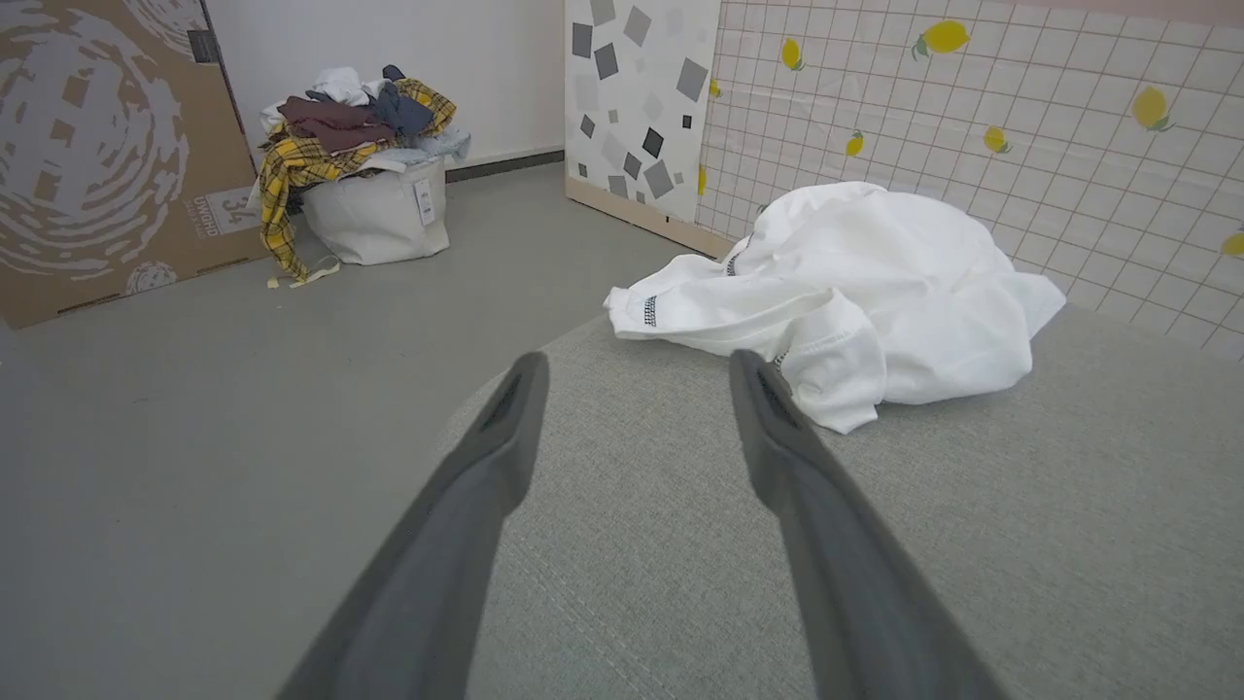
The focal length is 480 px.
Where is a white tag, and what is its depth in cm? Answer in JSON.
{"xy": [425, 199], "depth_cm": 123.8}
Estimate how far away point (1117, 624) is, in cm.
18.4
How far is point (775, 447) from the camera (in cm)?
9.7
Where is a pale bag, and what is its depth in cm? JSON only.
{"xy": [378, 219], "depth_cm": 120.1}
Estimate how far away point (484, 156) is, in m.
1.860
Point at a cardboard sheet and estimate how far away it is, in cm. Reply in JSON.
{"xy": [97, 146], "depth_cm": 97.6}
